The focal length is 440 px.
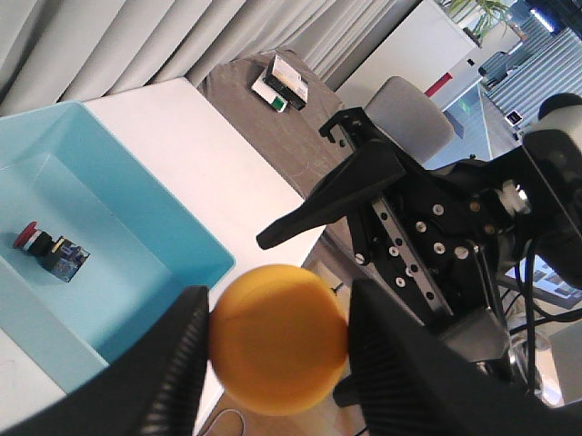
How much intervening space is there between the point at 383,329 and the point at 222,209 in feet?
2.508

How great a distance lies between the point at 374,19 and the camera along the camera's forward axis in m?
2.143

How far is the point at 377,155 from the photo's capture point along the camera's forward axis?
21.3 cm

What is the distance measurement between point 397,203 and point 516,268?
0.069 m

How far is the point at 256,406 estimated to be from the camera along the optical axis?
109mm

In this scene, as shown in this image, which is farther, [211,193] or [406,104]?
[406,104]

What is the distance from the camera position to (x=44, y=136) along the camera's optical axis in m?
0.612

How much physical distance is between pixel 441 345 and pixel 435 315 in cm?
14.9

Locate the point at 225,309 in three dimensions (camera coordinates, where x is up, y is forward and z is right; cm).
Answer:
(-2.8, 11.3, -1.7)

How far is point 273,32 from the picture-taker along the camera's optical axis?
134.4cm

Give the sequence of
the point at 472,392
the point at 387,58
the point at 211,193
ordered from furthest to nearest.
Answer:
1. the point at 387,58
2. the point at 211,193
3. the point at 472,392

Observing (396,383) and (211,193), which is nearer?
(396,383)

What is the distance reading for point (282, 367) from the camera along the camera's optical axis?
0.363ft

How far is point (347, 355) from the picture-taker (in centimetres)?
11.8

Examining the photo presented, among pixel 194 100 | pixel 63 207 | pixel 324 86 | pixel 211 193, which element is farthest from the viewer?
pixel 324 86

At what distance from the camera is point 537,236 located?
0.233 m

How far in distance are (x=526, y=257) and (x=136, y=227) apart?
54.8cm

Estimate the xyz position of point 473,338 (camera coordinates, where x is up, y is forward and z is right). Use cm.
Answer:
(-6.2, 19.7, 8.0)

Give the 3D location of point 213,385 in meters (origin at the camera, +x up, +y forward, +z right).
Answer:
(-0.253, 0.605, -0.105)

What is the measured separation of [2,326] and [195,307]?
476 millimetres

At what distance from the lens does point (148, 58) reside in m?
0.809

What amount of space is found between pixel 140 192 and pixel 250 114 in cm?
56.4

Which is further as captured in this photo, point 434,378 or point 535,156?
point 535,156
